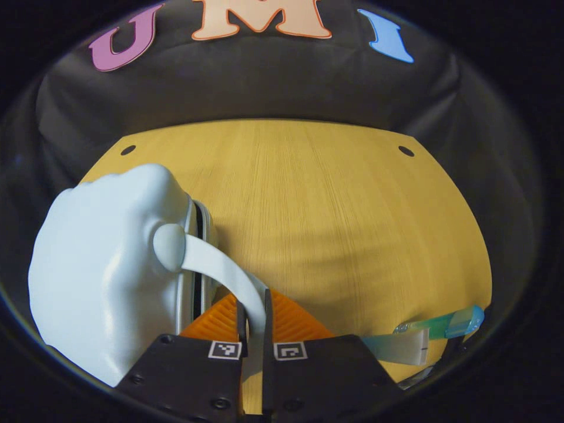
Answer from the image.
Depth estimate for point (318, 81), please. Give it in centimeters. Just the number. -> 39.7
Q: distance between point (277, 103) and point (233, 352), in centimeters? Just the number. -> 58.3
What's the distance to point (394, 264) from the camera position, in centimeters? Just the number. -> 24.7
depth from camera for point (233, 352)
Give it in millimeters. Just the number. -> 57
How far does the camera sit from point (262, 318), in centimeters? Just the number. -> 10.5
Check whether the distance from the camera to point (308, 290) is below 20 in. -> Yes
